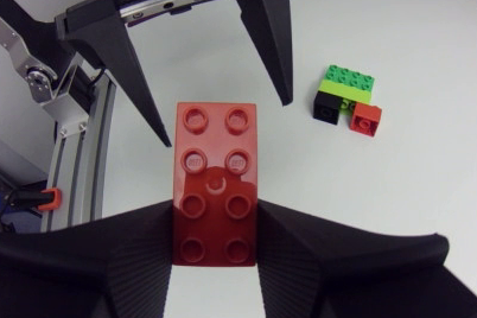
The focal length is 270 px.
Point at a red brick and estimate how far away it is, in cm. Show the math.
Position in the image: (218, 166)
Edge pixels: (214, 103), (214, 266)
Size in pixels = 266 - 103 = 163 px
Real size: about 6.1 cm
Depth = focal length * real size / size in pixels = 270 * 6.1 / 163 = 10.1 cm
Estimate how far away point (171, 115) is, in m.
0.376
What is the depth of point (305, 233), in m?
0.057
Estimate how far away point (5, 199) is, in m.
0.277
